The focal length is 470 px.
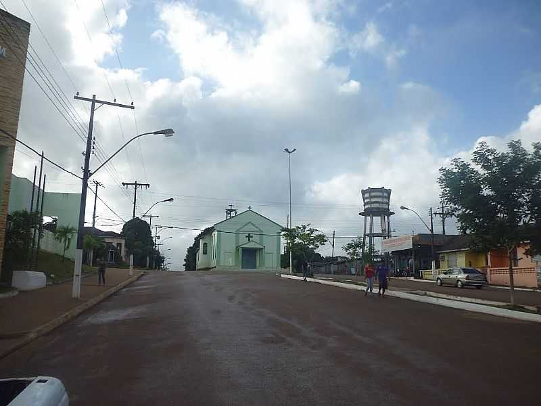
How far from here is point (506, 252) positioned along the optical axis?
19.1m

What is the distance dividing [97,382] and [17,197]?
850 inches

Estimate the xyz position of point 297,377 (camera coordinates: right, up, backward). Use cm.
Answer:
(40, -263, -714)

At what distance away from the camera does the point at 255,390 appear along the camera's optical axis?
21.2 ft

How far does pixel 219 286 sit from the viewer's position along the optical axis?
2614cm

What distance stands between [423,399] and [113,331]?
822 cm

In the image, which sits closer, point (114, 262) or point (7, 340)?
point (7, 340)

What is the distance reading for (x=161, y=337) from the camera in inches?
418

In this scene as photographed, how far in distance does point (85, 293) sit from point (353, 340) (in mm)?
14187

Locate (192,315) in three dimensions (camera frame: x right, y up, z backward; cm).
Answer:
(-233, -337, -1411)

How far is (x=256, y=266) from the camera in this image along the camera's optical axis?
6372 centimetres

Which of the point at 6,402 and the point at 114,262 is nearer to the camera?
the point at 6,402

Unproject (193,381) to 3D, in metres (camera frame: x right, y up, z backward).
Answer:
(-1.11, -2.60, -6.85)

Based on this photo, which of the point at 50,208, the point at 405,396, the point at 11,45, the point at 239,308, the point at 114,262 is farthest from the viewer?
the point at 114,262

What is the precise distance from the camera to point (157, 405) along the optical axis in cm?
581

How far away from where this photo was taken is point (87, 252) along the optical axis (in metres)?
44.5

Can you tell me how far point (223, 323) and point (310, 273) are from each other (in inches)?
1097

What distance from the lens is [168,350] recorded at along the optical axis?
30.1 feet

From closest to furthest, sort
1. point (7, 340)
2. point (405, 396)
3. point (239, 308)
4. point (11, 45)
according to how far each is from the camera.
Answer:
point (405, 396) < point (7, 340) < point (239, 308) < point (11, 45)

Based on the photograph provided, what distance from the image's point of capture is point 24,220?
70.7 feet

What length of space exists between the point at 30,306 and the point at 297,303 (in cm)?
919

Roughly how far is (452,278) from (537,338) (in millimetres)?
23122

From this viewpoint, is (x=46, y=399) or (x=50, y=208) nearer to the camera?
(x=46, y=399)
